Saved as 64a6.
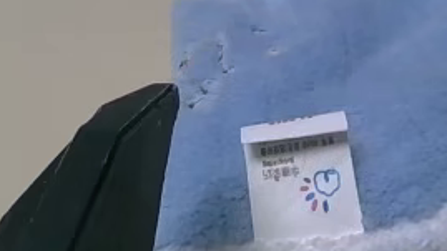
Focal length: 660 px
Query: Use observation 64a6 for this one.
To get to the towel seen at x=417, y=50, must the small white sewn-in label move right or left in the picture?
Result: right
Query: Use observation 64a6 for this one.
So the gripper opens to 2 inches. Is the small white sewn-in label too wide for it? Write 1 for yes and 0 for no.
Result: 0
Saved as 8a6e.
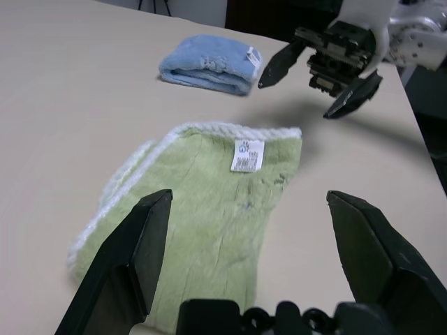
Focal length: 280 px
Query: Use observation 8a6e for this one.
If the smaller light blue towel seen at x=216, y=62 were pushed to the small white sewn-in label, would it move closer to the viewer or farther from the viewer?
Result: closer
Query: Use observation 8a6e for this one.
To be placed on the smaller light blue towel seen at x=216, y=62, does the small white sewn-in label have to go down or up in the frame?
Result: up
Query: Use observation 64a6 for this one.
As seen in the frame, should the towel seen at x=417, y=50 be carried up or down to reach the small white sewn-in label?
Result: down
